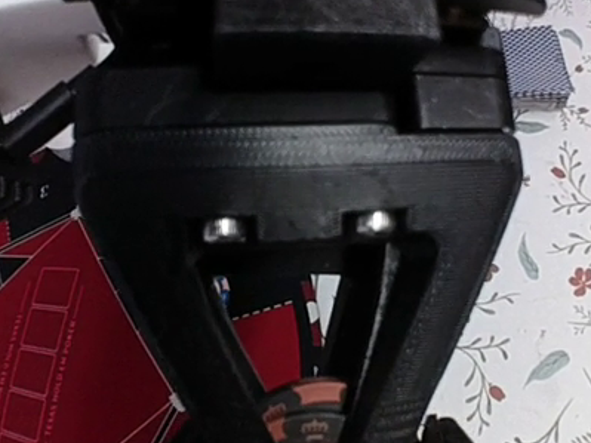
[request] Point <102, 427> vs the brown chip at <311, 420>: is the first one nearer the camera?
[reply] nope
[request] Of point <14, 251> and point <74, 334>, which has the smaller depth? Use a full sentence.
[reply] Measured from the camera, the closer of point <14, 251> and point <74, 334> is point <74, 334>.
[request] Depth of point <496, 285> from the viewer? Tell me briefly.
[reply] The distance between the lens and point <496, 285> is 11.4 in.
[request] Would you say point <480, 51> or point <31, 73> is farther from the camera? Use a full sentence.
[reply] Comparing how far point <480, 51> and point <31, 73> are from the camera, the farther is point <31, 73>.
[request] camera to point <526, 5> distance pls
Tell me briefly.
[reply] The depth at point <526, 5> is 2.3 in.
